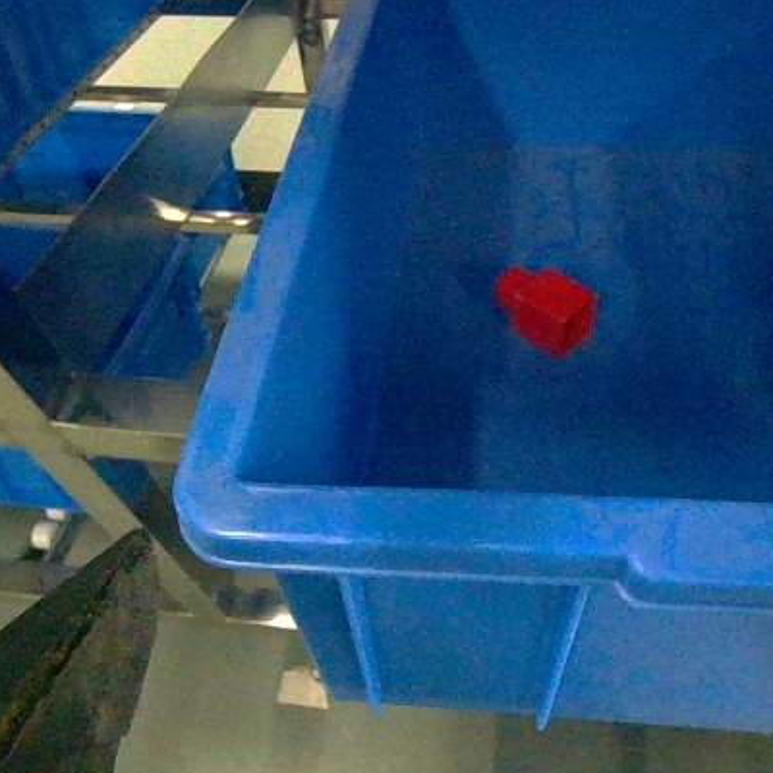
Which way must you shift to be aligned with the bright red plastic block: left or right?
right
